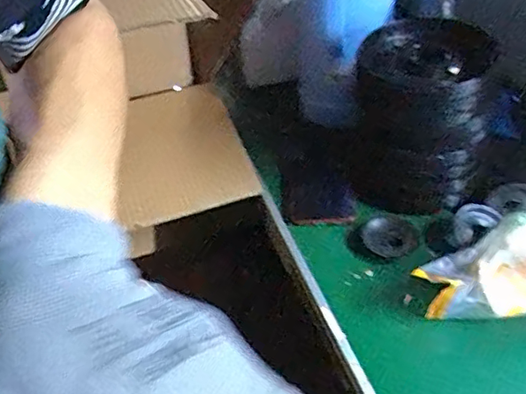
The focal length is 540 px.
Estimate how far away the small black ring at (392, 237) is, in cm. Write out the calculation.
Opposite edges: (358, 235), (419, 235)
Real size ~ 6.8 cm
Size in pixels = 419 - 358 = 61 px
Distance from the camera = focal length * real size / size in pixels = 540 * 6.8 / 61 = 60.2 cm
